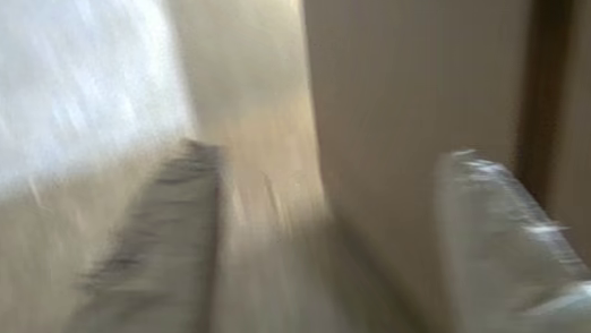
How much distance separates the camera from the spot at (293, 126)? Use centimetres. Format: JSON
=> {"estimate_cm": 87.1}
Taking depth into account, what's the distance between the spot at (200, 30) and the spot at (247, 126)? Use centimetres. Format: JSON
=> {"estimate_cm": 13.0}
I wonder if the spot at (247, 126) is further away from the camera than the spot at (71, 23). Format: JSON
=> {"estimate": true}
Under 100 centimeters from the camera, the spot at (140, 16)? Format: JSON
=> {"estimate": true}
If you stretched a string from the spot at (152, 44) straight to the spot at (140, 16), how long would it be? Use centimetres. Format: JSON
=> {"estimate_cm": 3.5}
